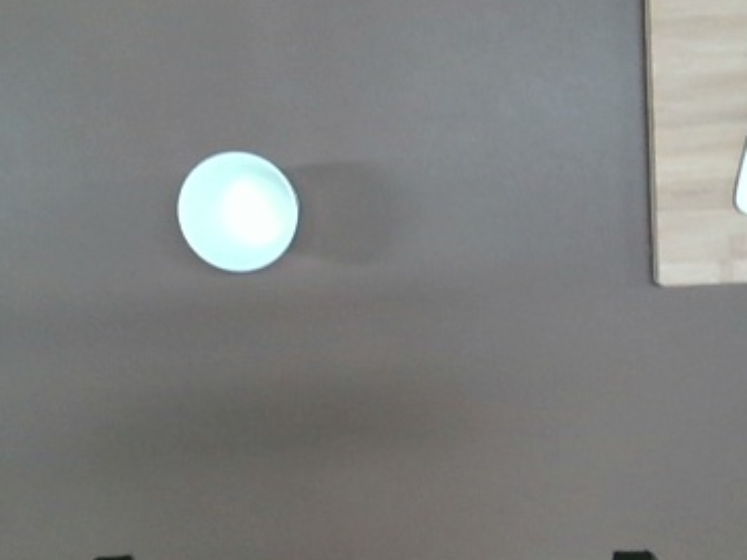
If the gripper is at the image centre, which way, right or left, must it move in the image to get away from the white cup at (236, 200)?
right
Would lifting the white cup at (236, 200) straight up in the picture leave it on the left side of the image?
yes
